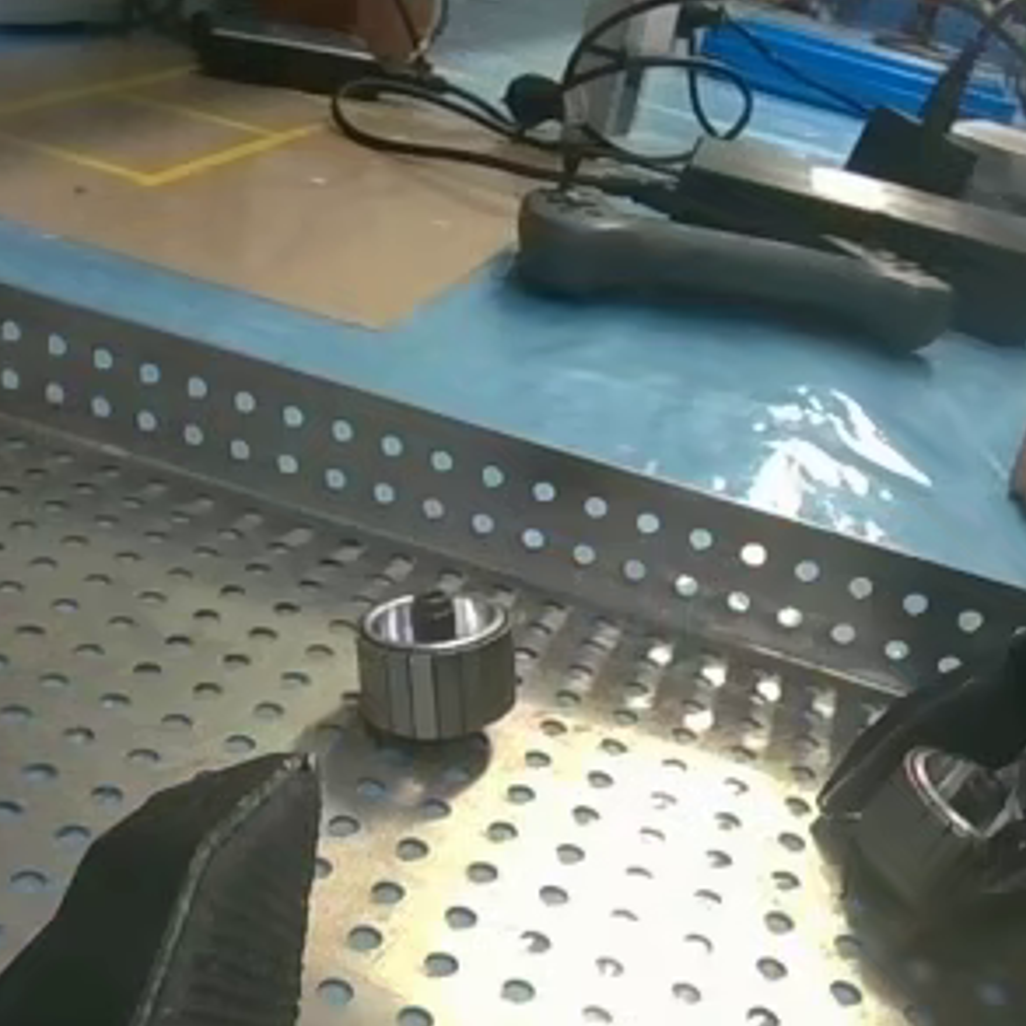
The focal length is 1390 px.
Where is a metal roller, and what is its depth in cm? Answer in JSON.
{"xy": [435, 653], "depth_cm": 29.4}
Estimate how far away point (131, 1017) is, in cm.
6.9
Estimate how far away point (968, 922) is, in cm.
29.1
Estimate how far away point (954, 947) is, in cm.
28.5
